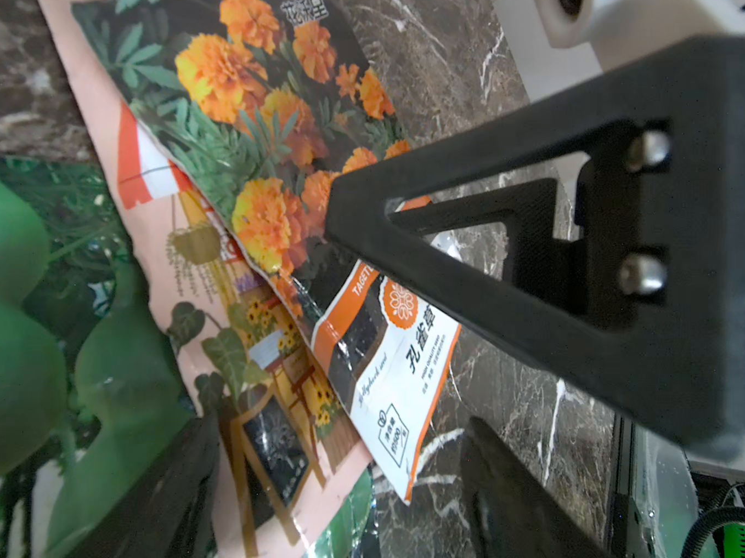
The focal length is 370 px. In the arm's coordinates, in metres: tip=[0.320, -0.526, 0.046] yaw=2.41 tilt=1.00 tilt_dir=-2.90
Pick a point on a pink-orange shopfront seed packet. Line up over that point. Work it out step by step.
Pink-orange shopfront seed packet: at (293, 451)
Spot straight below the gripper: (282, 424)
Error right in the picture ≈ 0.005 m
Error up in the picture ≈ -0.007 m
Picture right, in the arm's axes = (cos(yaw), sin(yaw)) = (cos(2.41), sin(2.41)) = (-0.744, 0.668)
Picture up, in the arm's axes = (-sin(yaw), cos(yaw)) = (-0.668, -0.744)
Move = error right * picture right + error up * picture up = 0.005 * (-0.744, 0.668) + (-0.007) * (-0.668, -0.744) = (0.001, 0.009) m
Target = tip + move = (0.320, -0.526) + (0.001, 0.009) = (0.321, -0.517) m
Length of the move = sqrt(0.001^2 + 0.009^2) = 0.009 m
Lined up to begin with (within 0.02 m)? 0.009 < 0.02, so yes
